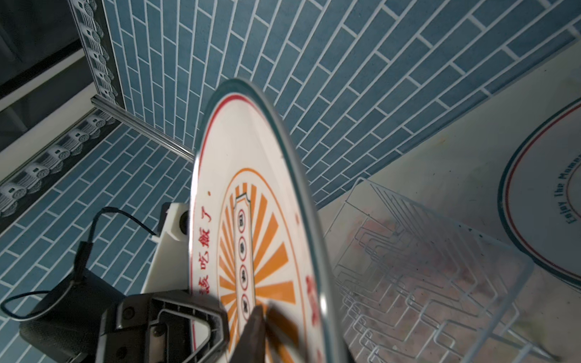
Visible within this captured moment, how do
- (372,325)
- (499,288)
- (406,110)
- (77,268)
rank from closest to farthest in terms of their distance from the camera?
(77,268) → (499,288) → (372,325) → (406,110)

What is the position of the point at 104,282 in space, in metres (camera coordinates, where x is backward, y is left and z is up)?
(-0.240, 0.187, -0.095)

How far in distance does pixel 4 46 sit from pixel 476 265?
9.748ft

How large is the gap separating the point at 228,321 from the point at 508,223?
0.297 m

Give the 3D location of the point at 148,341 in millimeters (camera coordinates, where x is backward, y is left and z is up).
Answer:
(-170, 101, -106)

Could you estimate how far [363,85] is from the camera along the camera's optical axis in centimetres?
54.2

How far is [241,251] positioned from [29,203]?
956mm

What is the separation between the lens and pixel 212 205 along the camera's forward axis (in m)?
0.188

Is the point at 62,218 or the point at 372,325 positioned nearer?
the point at 372,325

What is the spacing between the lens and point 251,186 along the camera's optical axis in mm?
134

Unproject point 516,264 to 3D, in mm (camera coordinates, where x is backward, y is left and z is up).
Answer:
(-285, -265, -90)

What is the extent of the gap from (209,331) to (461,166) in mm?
462

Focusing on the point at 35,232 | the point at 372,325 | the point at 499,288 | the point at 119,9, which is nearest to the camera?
the point at 499,288

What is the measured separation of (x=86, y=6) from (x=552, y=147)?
0.986 meters

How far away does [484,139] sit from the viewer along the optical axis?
0.411 meters

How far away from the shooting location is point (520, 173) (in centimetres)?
28.2

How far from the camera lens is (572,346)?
0.217m

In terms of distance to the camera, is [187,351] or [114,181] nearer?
[187,351]

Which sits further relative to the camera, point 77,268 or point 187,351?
point 77,268

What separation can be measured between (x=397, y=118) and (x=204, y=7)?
49.8cm

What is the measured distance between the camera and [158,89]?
781 mm

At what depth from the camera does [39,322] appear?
0.201m

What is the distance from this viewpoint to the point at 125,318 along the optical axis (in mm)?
171
